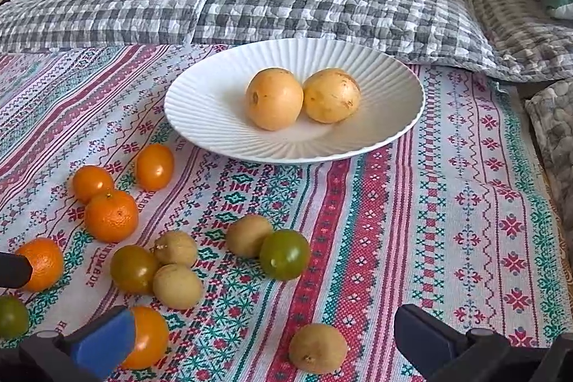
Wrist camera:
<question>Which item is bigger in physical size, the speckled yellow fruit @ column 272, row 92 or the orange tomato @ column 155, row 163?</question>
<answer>the speckled yellow fruit</answer>
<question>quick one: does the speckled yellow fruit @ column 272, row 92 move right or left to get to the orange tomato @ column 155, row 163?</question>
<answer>left</answer>
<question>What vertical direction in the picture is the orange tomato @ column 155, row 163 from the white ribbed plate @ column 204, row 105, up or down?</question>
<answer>down</answer>
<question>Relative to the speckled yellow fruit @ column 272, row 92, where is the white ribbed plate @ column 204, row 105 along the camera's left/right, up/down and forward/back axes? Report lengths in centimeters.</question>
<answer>left 5.7 centimetres, down 0.2 centimetres, forward 2.8 centimetres</answer>
